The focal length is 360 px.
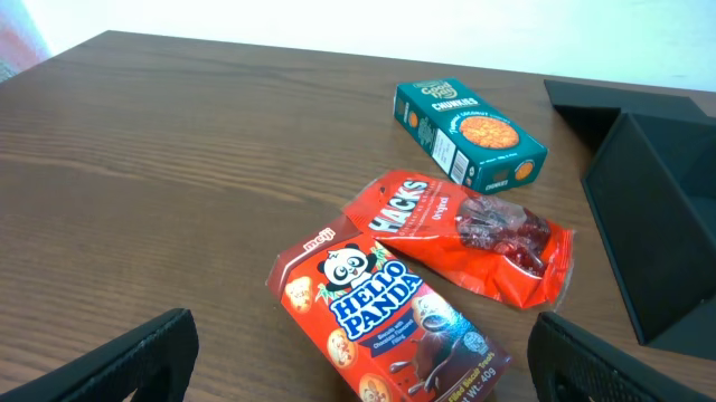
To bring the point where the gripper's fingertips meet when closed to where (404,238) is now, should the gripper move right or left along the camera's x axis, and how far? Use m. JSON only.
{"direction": "right", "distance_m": 0.030}

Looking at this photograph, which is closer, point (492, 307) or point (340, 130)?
point (492, 307)

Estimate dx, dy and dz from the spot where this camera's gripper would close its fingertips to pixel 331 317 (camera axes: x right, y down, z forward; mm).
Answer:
(-16, 32, 111)

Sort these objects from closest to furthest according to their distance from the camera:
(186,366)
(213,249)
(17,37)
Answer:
(186,366), (213,249), (17,37)

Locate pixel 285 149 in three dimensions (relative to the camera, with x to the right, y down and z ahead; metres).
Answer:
(-0.080, -0.056, 0.389)

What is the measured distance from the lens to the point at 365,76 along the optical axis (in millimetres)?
527

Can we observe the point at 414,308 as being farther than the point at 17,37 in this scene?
No

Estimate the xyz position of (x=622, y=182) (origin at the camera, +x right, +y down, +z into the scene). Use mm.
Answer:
(218, -16, 300)

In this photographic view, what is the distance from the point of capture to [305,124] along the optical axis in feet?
1.400

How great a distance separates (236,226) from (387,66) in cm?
36.9

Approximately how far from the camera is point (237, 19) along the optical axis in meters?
0.599

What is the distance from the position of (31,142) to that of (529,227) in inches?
19.52

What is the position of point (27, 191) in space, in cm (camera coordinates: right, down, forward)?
(-30.3, -0.9, 32.7)

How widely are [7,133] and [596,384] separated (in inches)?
21.56

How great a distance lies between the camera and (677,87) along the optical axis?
55.1 centimetres

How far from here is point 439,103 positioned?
1.270ft

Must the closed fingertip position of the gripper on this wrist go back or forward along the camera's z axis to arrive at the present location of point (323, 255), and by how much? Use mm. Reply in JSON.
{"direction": "forward", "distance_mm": 139}

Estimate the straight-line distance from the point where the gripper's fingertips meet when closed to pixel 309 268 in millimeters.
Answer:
136

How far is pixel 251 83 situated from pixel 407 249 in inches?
14.46

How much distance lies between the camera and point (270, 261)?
281mm

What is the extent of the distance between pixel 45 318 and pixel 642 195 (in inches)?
17.00

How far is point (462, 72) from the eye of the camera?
0.553 metres

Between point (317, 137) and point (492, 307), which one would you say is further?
point (317, 137)

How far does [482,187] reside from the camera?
33.2 centimetres

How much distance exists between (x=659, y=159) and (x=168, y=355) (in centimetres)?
32.3

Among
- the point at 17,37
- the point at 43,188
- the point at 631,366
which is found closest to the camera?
the point at 631,366

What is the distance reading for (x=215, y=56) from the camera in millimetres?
562
